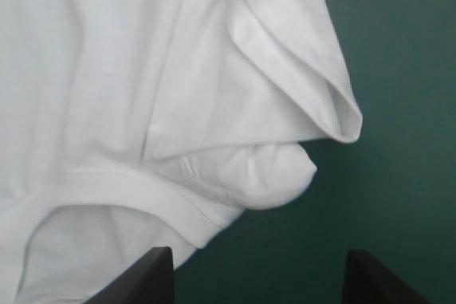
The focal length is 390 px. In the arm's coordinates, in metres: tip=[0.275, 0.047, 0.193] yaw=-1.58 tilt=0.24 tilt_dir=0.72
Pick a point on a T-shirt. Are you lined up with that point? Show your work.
T-shirt: at (263, 175)
Where the gripper would land: (287, 191)
Error right in the image ≈ -0.015 m
Error up in the image ≈ 0.010 m
Image right, in the arm's axes = (cos(yaw), sin(yaw)) = (cos(-1.58), sin(-1.58)) = (-0.009, -1.000)
Image up, in the arm's axes = (-sin(yaw), cos(yaw)) = (1.000, -0.009)
Move = error right × image right + error up × image up = -0.015 × (-0.009, -1.000) + 0.010 × (1.000, -0.009) = (0.010, 0.015) m
Target = tip + move = (0.275, 0.047) + (0.010, 0.015) = (0.285, 0.062) m
Length of the move = √(0.010² + 0.015²) = 0.018 m
Lined up (within 0.02 m)? 0.018 < 0.02, so yes
